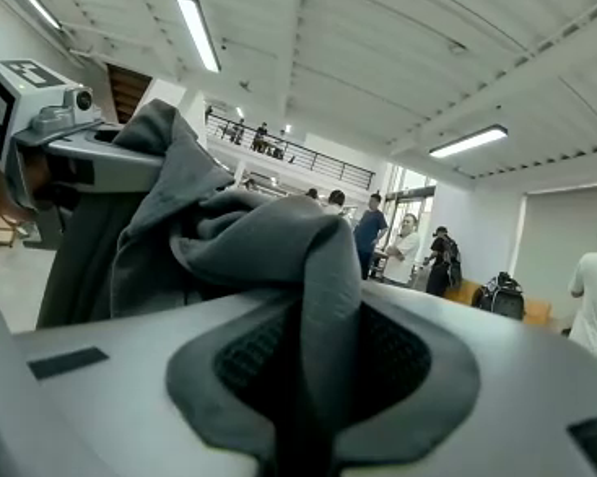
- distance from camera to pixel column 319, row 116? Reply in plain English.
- The estimated depth of pixel column 319, row 116 from the camera is 3455 mm.
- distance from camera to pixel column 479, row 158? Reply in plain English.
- The estimated depth of pixel column 479, row 158 from the camera is 3066 mm.
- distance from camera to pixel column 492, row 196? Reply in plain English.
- The estimated depth of pixel column 492, row 196 from the camera is 3486 mm.
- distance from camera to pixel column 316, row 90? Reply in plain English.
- The estimated depth of pixel column 316, row 90 from the camera is 2727 mm.
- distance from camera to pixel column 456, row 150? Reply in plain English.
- The estimated depth of pixel column 456, row 150 from the camera is 2333 mm.
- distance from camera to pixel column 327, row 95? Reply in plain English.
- The estimated depth of pixel column 327, row 95 from the camera is 2762 mm.
